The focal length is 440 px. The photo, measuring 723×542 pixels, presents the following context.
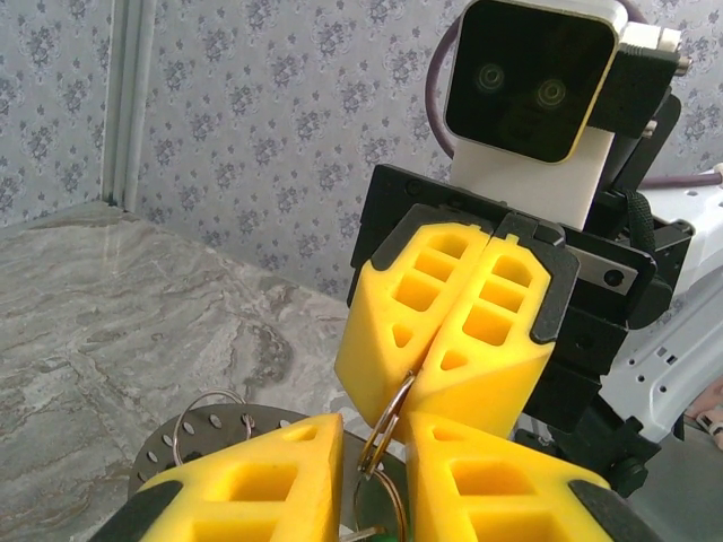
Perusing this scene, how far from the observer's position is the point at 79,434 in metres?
0.378

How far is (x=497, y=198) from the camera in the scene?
16.0 cm

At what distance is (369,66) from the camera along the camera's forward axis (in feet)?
2.129

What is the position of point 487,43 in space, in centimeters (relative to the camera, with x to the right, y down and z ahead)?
(3.4, -6.5, 12.6)

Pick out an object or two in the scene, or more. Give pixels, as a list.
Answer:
- grey disc [201, 434]

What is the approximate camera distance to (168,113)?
739mm

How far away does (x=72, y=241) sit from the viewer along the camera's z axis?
616 mm

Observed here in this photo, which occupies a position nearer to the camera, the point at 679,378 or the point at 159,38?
the point at 679,378

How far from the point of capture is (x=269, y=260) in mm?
806

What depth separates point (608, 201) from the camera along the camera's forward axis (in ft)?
0.717

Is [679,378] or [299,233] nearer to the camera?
[679,378]

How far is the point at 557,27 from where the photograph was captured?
4.54 inches

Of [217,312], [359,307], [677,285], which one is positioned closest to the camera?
[359,307]

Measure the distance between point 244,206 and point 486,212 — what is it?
0.683 metres

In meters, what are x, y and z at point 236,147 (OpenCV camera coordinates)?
(-0.218, -0.208, 0.739)

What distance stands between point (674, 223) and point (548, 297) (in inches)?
8.11

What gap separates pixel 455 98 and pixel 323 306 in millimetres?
561

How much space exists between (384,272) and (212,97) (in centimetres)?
71.0
